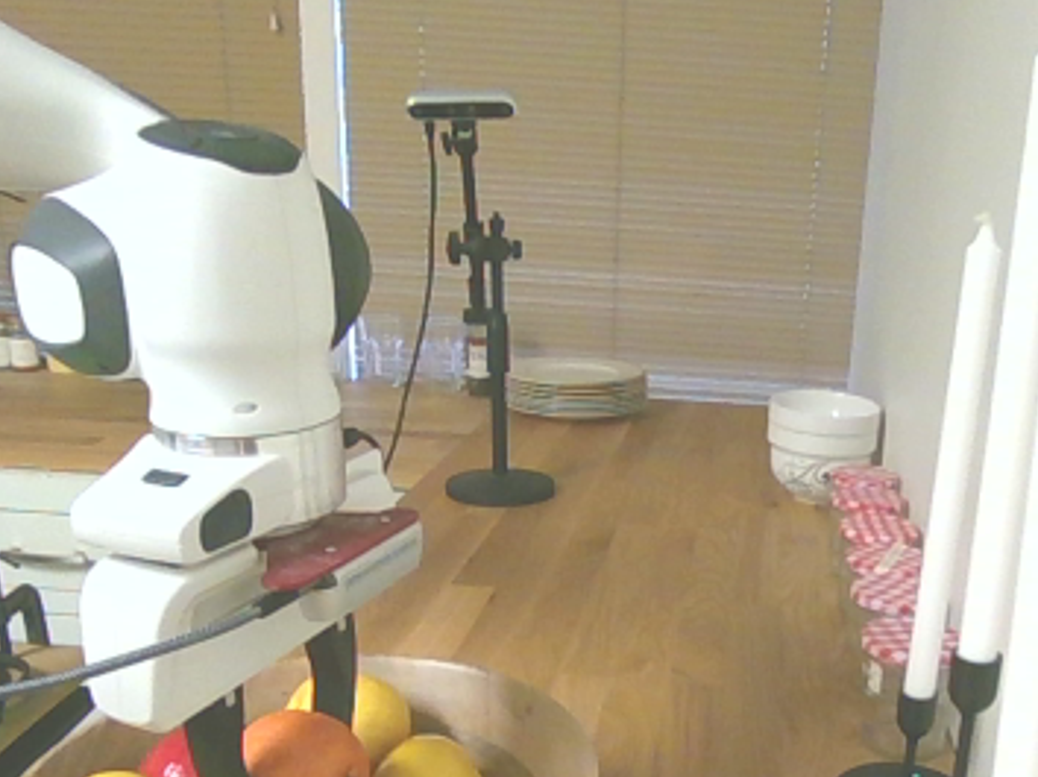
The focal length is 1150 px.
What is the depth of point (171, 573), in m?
0.49
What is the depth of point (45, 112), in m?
0.66
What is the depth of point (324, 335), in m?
0.53
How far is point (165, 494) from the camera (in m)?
0.50
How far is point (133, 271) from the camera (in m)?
0.51
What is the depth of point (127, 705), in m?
0.50
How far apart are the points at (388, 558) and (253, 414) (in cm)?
15.7
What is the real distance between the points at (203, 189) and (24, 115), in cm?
26.4
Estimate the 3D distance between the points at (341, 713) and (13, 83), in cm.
40.0
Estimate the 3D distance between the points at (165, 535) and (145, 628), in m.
0.04
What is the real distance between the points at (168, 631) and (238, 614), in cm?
4.6
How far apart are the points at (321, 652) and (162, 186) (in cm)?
26.0
